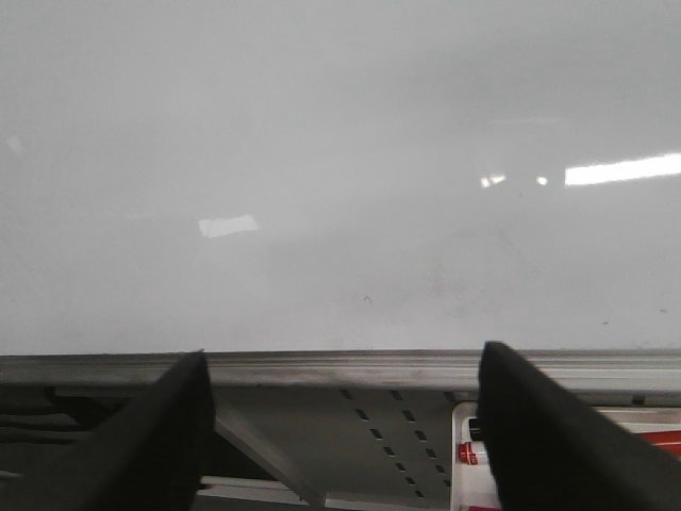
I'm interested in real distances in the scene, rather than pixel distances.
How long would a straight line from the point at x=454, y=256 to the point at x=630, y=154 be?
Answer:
approximately 80 millimetres
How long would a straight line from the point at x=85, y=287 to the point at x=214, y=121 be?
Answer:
approximately 139 millimetres
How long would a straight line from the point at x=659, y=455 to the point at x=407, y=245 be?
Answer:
approximately 174 millimetres
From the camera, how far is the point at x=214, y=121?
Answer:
approximately 265 millimetres
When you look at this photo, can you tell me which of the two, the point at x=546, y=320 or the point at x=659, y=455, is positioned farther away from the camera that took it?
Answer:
the point at x=546, y=320
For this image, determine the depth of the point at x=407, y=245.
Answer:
approximately 243 millimetres
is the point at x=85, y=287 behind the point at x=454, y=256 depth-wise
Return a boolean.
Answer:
true
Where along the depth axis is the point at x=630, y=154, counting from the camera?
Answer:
approximately 206 millimetres
